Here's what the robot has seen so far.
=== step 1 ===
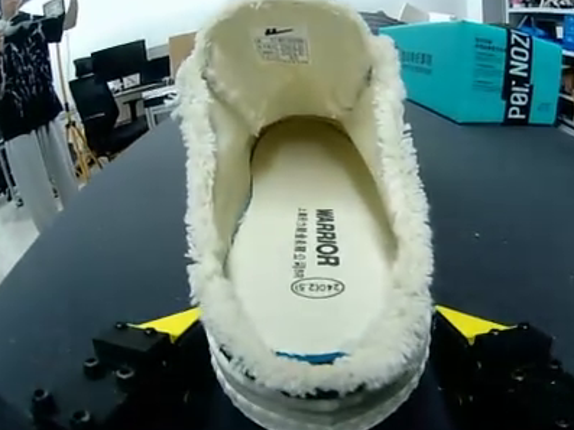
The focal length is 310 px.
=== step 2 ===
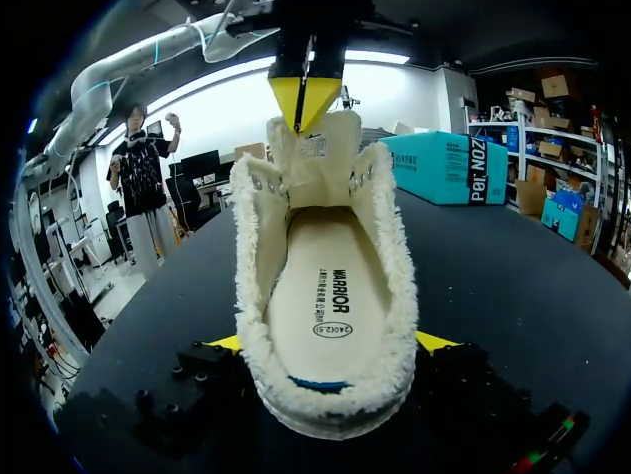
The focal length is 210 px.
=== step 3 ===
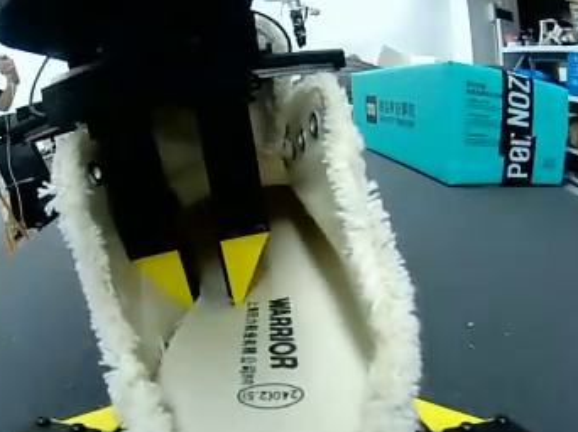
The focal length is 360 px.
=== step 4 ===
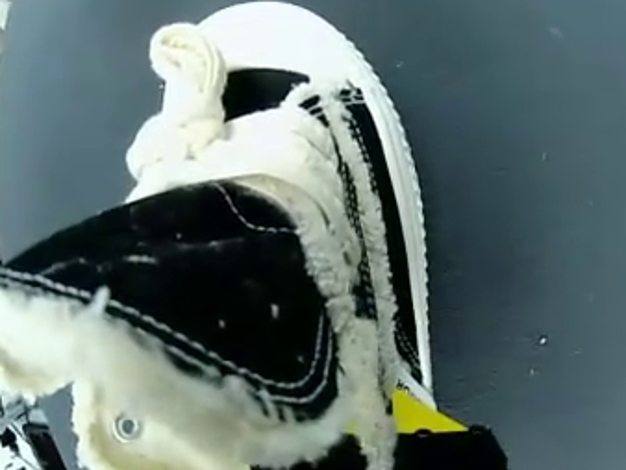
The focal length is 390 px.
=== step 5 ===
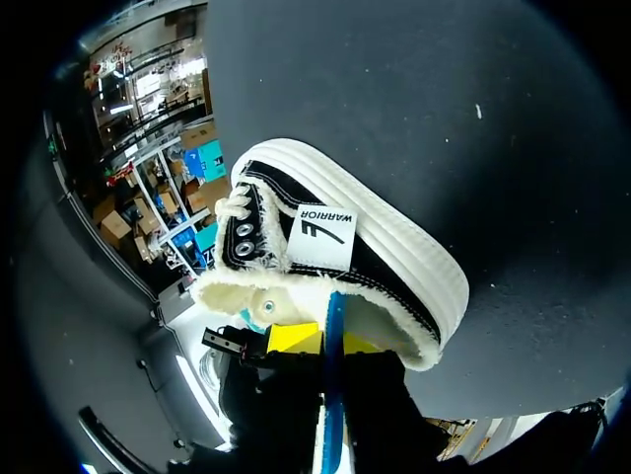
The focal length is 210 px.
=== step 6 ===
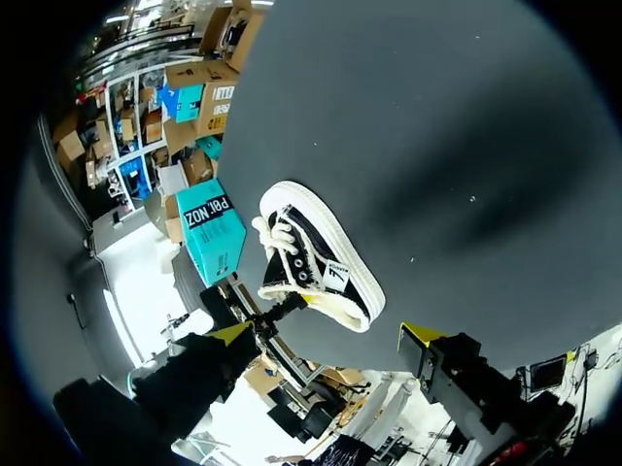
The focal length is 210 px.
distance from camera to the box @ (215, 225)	19.7 in.
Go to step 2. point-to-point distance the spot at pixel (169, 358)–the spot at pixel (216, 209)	94.1 in.
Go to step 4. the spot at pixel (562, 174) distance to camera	6.0 in.
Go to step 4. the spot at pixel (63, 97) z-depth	8.6 in.
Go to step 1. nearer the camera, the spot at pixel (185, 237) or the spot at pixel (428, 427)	The spot at pixel (428, 427).
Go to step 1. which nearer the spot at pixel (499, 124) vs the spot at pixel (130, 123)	The spot at pixel (499, 124).
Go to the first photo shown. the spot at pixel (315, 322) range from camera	3.0 in.
